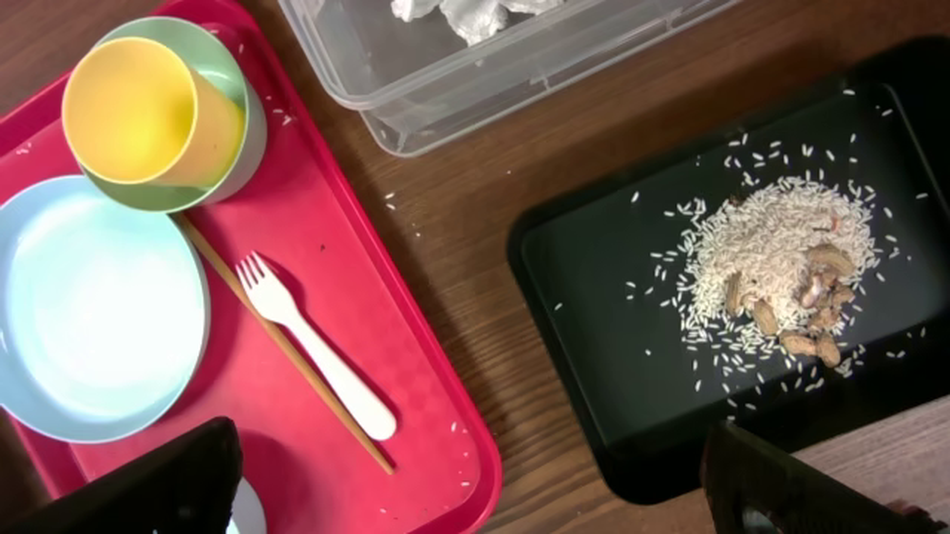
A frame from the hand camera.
Starting at the middle of the photo, does the path to the plate at (x=104, y=287) head towards or away from the left border?
Answer: Towards.
Which edge of the image, right or left, is the yellow cup closer to than the gripper is?
Answer: Left.
